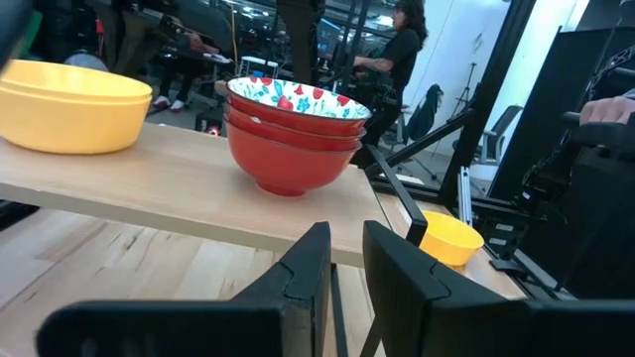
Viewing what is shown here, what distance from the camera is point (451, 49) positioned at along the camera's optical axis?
3.430 m

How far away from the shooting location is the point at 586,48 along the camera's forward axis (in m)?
2.276

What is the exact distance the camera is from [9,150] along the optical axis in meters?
0.238

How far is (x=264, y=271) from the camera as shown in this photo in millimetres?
406

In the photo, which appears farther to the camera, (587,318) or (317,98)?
(317,98)

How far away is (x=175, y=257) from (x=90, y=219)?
13.6 centimetres

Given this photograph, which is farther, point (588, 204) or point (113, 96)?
point (588, 204)

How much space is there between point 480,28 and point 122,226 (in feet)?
12.915

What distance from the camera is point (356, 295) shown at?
0.402m

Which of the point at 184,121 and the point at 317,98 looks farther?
the point at 184,121

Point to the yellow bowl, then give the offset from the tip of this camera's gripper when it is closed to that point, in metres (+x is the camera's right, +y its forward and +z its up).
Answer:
[72, 104], offset (-0.198, 0.132, 0.078)

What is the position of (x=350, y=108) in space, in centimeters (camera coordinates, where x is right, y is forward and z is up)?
(2.9, 29.9, 6.8)

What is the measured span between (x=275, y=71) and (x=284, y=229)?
8.143ft

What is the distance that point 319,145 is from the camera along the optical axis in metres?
0.228

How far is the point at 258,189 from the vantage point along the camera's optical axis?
0.276 meters

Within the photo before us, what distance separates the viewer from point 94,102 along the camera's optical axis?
0.828 feet

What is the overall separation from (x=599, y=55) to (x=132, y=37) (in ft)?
9.498

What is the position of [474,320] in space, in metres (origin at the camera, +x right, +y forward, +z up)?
(0.022, 0.045, -0.020)
